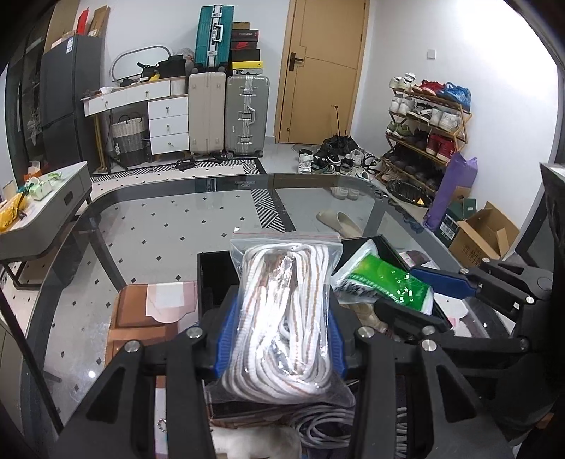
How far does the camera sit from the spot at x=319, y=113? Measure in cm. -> 214.6 centimeters.
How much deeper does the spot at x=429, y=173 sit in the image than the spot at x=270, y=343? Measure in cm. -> 118.8 centimeters.
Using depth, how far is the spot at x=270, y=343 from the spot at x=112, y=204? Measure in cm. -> 47.9 centimeters.
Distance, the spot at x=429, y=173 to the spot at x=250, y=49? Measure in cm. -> 172.3 centimeters.
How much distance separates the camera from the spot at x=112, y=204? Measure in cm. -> 37.2 centimeters.
